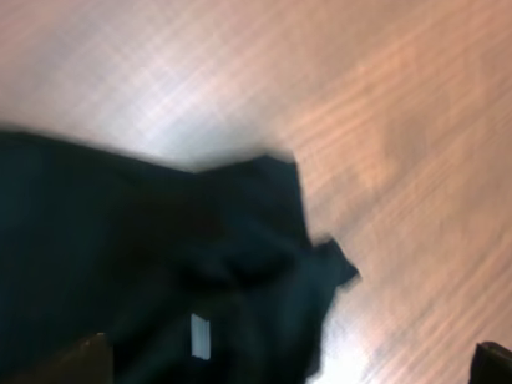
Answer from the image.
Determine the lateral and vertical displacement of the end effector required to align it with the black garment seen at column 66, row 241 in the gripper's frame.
left by 0.124 m and down by 0.039 m

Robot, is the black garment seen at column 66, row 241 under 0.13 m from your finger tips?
no

